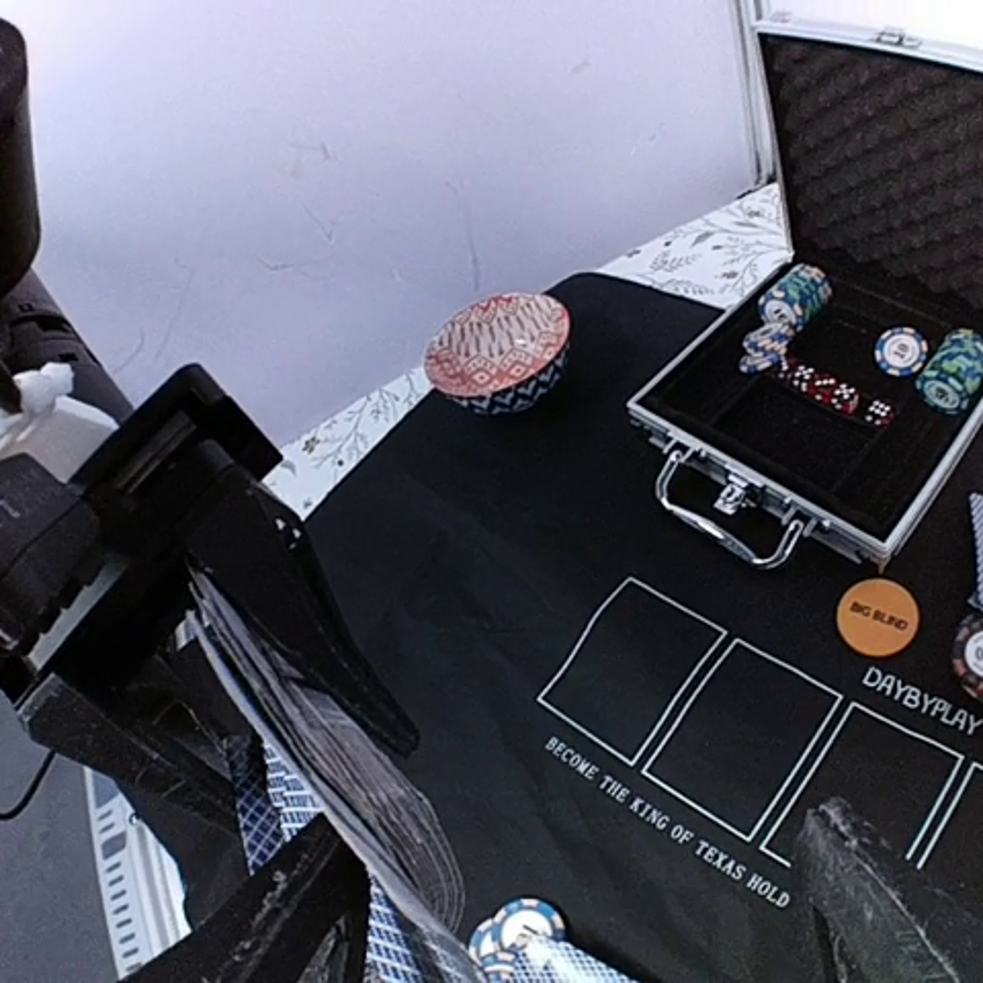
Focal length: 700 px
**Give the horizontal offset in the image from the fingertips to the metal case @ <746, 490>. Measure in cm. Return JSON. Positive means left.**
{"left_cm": -10.7}

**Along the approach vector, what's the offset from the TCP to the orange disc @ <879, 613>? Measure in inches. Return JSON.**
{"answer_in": 9.5}

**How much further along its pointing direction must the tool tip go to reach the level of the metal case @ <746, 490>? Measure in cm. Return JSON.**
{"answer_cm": 31.4}

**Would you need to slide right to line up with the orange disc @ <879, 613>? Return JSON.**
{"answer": true}

